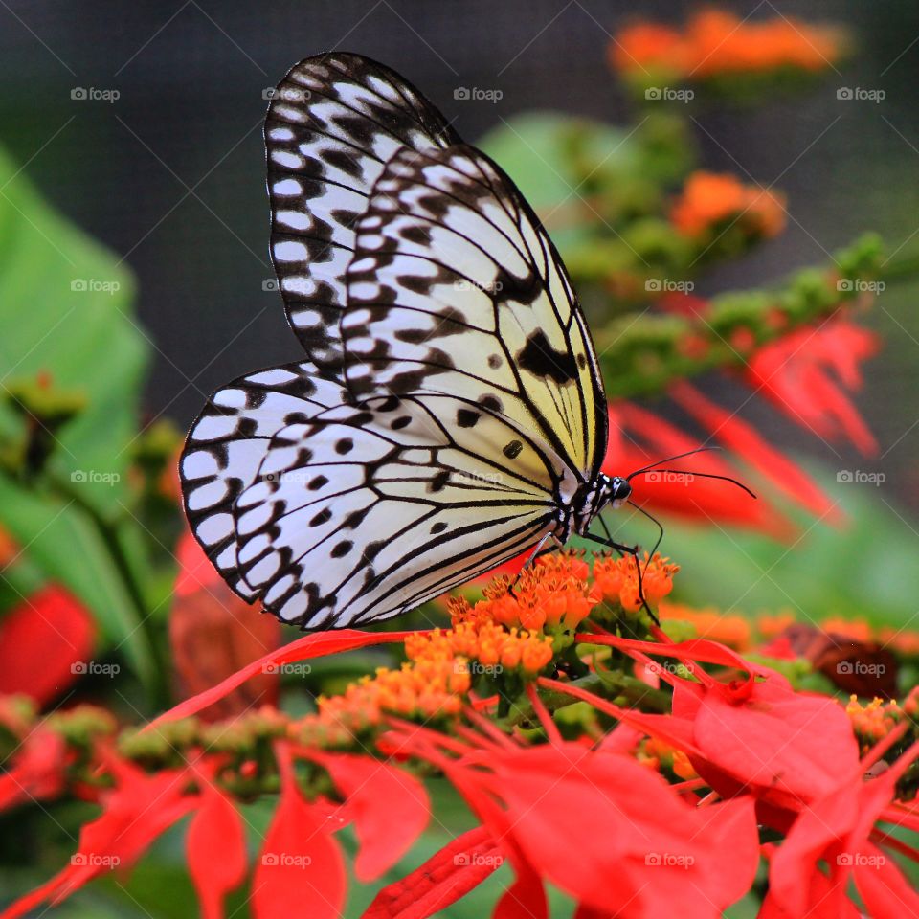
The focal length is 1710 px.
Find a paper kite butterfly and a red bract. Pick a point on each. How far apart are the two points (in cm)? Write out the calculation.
Paper kite butterfly: at (395, 369), depth ≈ 26.2 cm
Red bract: at (769, 743), depth ≈ 19.4 cm
Gap in the image plane ≈ 6.5 cm
Depth gap = 26.2 - 19.4 = 6.8 cm
Straight-line distance = √(gap in the image plane² + depth gap²) = √(6.5² + 6.8²) = 9.4 cm
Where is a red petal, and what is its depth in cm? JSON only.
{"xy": [276, 660], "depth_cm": 22.0}
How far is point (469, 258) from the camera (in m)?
0.26
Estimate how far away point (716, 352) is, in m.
0.33
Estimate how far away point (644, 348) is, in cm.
32.8
